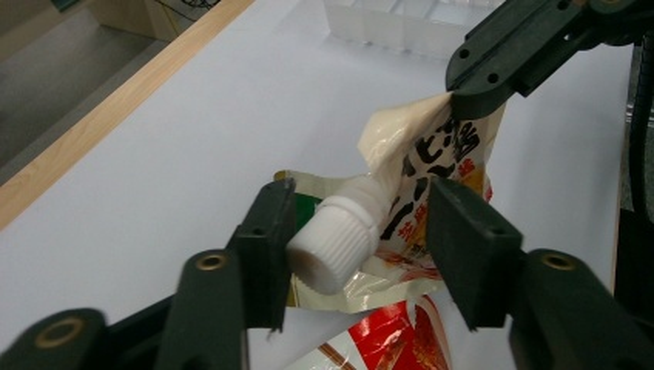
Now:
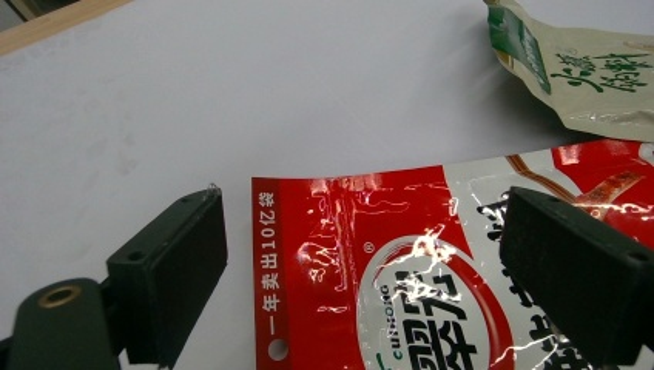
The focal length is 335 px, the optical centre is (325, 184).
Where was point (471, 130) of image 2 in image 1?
[294, 316]
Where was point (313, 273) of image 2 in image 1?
out of view
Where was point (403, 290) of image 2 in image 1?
out of view
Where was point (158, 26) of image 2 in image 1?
out of view
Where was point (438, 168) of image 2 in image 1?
out of view
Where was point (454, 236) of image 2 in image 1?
out of view
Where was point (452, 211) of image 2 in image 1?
out of view
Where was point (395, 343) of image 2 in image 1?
out of view
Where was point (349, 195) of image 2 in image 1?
out of view
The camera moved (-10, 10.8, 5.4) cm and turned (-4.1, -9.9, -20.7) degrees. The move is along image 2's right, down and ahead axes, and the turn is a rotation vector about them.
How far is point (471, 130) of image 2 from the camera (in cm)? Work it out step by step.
Same point in image 1: (294, 316)
Lens distortion: small
Without the rotation = (294, 316) rotated by (4.1, 9.9, 20.7) degrees = (312, 280)
Disparity in x = 312 − 471 = -159 px
Pixels from centre = 312 − 325 = -13 px
Depth = (focal length × move right − pixels from centre × move ahead) ÷ disparity = (335 × (-10) − (-13) × 5.4) ÷ (-159) = (-3350 − (-70.2)) ÷ (-159) = -3279.8 ÷ (-159) = 20.6 cm
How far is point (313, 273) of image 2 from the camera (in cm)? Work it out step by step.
Same point in image 1: out of view, so can't triangulate
Depth by eye ≈ 15.2 cm
